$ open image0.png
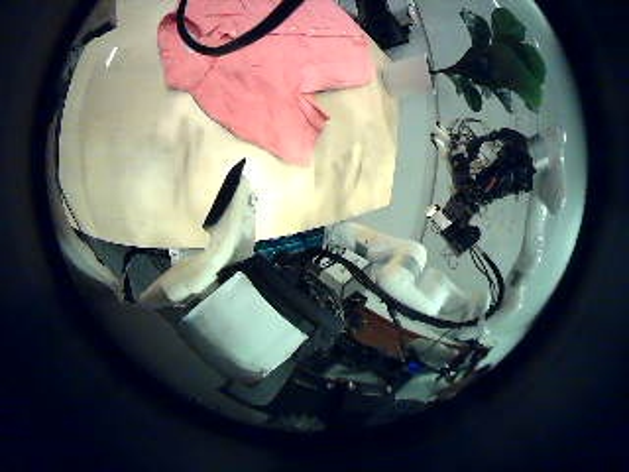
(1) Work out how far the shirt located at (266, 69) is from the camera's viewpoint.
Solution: 10.4 inches
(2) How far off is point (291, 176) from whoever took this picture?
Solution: 13.6 inches
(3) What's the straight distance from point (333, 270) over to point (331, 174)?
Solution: 41.4 inches
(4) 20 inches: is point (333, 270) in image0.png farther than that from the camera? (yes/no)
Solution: yes
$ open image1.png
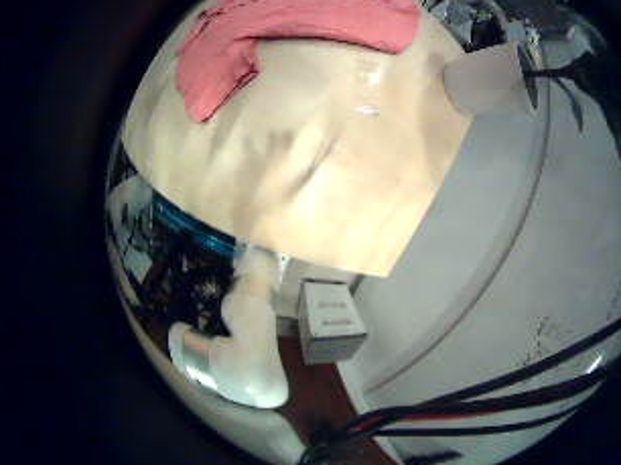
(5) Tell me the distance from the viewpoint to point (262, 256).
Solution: 13.6 inches
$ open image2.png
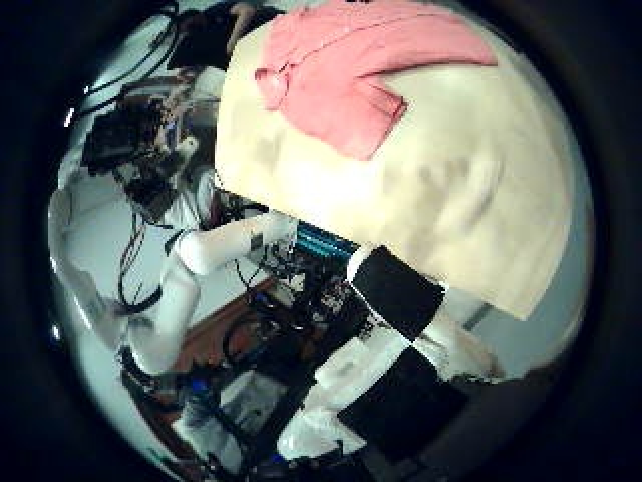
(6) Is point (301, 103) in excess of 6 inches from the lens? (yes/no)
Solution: yes
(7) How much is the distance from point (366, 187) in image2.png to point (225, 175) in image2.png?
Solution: 23.2 inches
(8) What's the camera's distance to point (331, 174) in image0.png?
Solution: 16.8 inches
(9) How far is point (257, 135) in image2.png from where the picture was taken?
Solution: 15.7 inches
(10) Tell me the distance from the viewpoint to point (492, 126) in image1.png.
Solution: 11.4 inches
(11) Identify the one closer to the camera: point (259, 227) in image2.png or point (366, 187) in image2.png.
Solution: point (366, 187) in image2.png
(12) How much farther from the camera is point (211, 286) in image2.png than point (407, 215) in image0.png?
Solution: 19.8 inches
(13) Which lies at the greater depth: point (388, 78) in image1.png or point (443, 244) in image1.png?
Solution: point (443, 244) in image1.png
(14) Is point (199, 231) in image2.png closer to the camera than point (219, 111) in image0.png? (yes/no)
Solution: no
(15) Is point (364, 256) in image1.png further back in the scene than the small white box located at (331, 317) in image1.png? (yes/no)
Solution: no
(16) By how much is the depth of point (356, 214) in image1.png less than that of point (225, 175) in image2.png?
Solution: 9.5 inches
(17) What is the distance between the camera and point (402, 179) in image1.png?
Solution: 11.3 inches
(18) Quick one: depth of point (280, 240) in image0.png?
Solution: 15.4 inches
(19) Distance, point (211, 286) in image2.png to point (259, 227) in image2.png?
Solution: 65.1 inches
